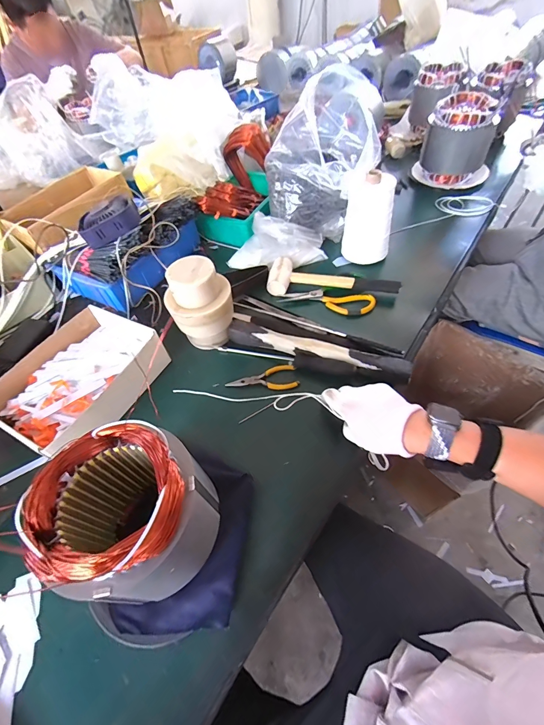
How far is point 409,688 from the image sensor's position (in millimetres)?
378

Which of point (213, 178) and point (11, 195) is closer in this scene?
point (213, 178)

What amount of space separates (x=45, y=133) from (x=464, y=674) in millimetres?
1592

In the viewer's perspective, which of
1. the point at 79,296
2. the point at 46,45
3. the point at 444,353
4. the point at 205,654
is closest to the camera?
the point at 205,654

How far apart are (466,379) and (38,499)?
3.756 ft

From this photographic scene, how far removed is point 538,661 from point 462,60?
1.554 m

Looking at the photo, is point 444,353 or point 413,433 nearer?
point 413,433

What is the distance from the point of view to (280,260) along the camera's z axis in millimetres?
691

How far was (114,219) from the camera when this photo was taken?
645 mm

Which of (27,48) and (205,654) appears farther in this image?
(27,48)

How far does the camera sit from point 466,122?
2.572ft

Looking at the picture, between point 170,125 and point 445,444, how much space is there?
3.513 ft

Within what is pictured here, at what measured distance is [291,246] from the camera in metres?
0.723

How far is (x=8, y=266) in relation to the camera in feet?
2.342

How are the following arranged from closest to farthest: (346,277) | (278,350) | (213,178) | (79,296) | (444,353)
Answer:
1. (278,350)
2. (346,277)
3. (79,296)
4. (213,178)
5. (444,353)

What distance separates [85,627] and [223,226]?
0.761 meters

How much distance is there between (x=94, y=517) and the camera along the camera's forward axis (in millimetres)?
370

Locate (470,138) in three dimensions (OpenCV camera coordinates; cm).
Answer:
(48.9, -55.4, 80.9)

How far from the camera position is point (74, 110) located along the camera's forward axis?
1142mm

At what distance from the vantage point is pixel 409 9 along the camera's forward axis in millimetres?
1457

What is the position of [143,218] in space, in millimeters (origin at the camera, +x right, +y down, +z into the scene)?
(-275, -308, 701)

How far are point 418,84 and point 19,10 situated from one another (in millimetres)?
1631

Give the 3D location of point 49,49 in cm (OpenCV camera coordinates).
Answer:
(-101.0, -142.0, 148.9)
